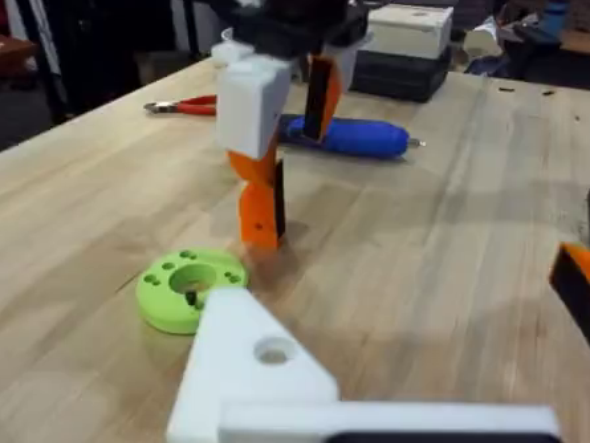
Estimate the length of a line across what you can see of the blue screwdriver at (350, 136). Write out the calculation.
Real span ≈ 4.3 cm
Edges: (349, 154), (352, 120)
Span in pixels = √((352 - 349)² + (154 - 120)²) = 34 px
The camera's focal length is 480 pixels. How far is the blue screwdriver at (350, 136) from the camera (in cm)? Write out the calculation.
Distance from the camera = focal length × real span / span in pixels = 480 × 4.3 / 34 = 60.7 cm
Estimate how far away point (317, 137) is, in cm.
43.4
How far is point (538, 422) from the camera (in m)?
0.10
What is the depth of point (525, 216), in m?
0.52
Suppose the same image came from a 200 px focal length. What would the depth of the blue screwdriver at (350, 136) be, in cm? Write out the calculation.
Distance from the camera = focal length × real span / span in pixels = 200 × 4.3 / 34 = 25.3 cm
